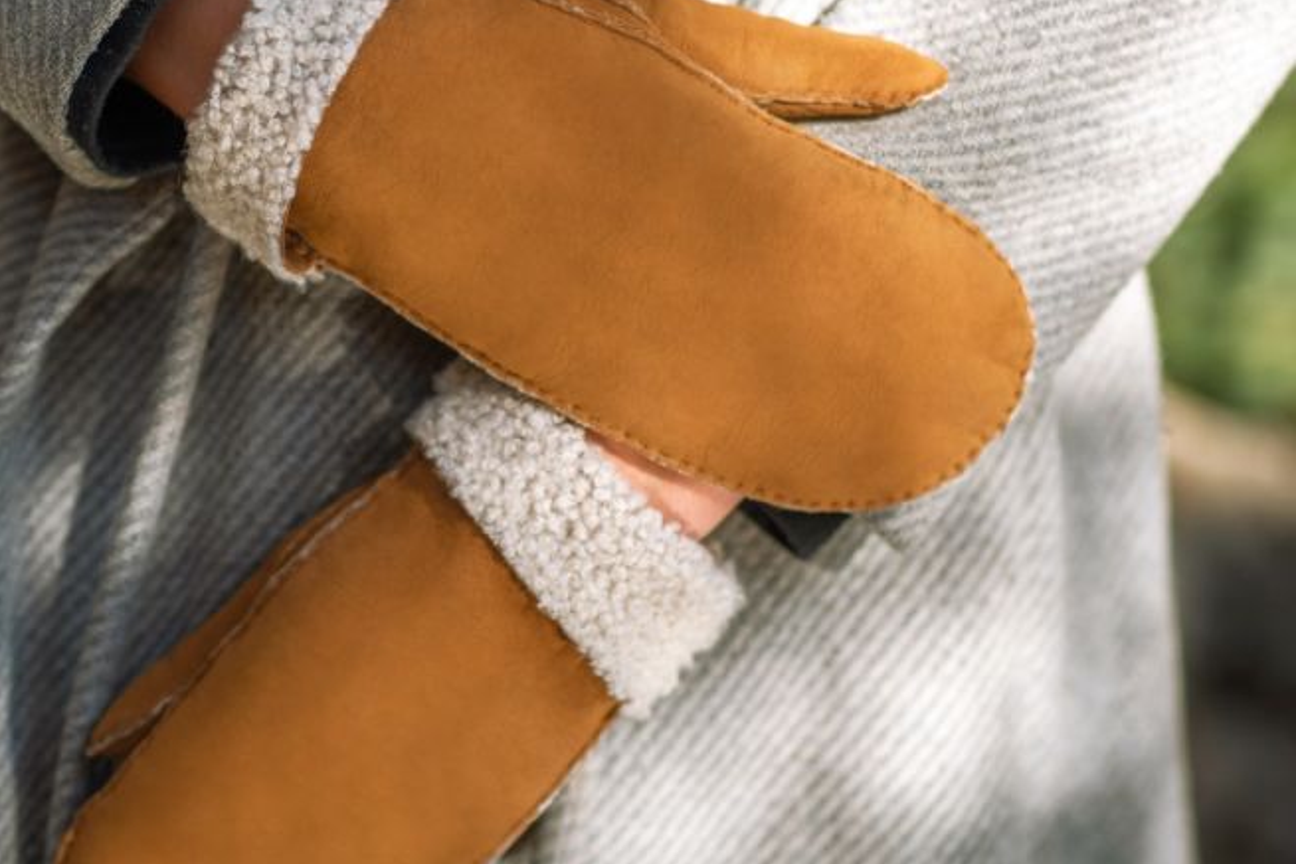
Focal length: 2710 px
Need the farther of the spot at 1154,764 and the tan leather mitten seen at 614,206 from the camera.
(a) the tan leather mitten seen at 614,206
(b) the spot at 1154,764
(b)
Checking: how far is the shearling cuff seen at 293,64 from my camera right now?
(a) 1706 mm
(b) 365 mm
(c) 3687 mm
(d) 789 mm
(d)
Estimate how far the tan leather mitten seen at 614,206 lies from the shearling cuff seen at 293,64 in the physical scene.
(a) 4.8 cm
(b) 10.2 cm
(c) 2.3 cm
(b)
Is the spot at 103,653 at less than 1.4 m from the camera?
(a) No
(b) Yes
(b)
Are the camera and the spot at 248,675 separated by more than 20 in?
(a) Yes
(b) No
(a)
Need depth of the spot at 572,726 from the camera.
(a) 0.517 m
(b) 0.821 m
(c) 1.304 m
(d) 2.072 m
(b)
